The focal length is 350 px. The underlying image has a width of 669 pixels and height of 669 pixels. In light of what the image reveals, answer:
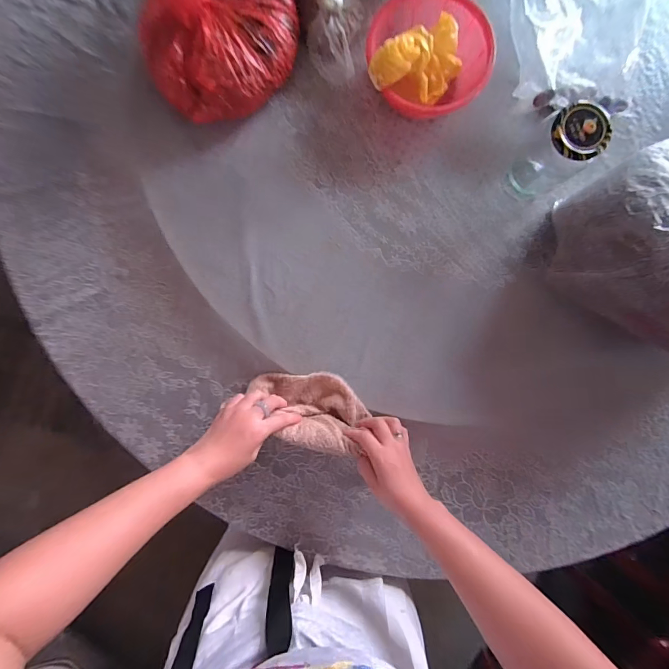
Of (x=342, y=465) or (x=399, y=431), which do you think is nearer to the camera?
(x=399, y=431)

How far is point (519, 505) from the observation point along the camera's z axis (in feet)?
1.893

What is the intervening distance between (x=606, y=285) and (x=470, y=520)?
413mm

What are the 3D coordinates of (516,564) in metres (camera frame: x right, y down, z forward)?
(0.301, 0.379, 0.578)

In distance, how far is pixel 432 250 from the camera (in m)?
0.544

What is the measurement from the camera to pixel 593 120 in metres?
0.429

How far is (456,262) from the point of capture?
1.784 feet

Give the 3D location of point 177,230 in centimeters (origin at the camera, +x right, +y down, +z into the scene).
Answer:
(-24.4, -16.2, 54.5)

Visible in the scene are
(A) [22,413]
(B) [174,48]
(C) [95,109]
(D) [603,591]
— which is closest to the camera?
(B) [174,48]

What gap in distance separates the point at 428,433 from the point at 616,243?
363 millimetres

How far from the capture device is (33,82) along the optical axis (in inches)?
22.25

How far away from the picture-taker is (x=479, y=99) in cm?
54.2

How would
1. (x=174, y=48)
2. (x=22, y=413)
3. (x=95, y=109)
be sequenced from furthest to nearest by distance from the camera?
1. (x=22, y=413)
2. (x=95, y=109)
3. (x=174, y=48)

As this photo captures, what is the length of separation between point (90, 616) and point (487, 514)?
5.033 ft

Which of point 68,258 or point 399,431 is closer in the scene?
point 399,431

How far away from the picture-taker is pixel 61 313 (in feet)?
1.854

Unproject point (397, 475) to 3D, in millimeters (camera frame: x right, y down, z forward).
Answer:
(81, 182, 452)

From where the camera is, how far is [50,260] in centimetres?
56.2

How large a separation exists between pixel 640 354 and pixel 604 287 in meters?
0.126

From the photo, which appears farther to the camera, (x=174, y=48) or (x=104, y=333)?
(x=104, y=333)

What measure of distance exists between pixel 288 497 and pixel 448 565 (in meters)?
0.259

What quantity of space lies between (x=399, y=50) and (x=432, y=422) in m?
0.526

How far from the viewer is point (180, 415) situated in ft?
1.862
